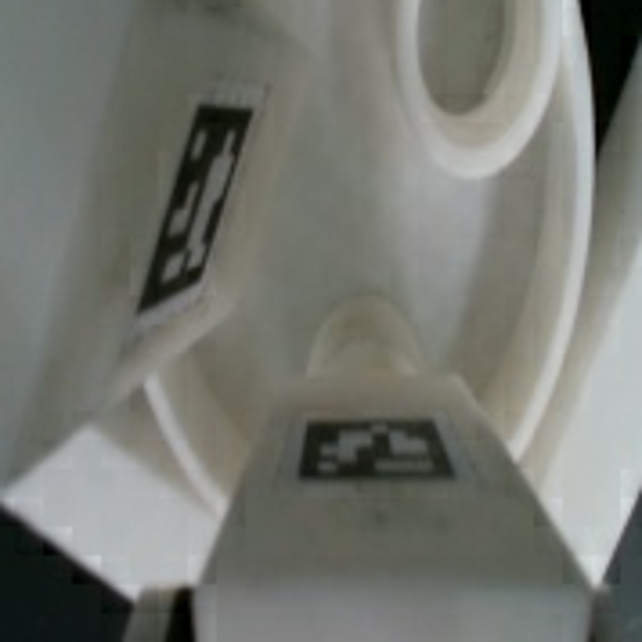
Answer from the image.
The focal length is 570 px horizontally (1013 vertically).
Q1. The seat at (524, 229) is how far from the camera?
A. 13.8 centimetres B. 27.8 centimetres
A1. A

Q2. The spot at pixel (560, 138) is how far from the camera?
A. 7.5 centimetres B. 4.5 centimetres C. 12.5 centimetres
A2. C

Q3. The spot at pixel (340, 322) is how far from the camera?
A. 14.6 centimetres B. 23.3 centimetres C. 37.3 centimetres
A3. A

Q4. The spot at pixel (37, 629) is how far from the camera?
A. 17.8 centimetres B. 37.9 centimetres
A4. A

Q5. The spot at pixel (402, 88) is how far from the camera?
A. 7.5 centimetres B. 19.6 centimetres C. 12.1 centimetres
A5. C

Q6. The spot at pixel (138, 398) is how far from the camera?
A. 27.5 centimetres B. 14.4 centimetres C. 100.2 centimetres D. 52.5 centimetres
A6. B

